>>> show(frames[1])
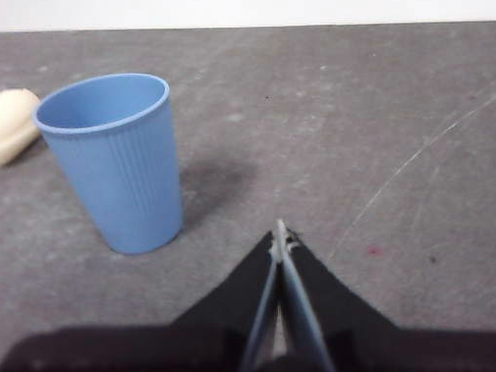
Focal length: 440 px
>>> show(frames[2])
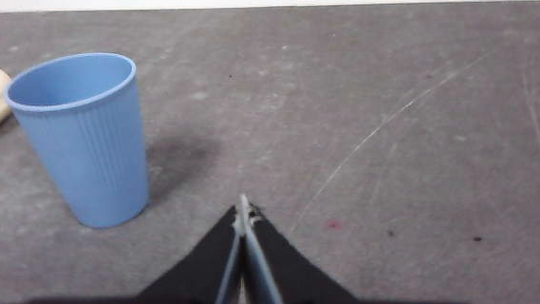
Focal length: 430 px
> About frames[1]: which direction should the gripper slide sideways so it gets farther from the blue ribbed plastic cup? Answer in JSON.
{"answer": "right"}
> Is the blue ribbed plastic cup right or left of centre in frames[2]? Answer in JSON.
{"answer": "left"}
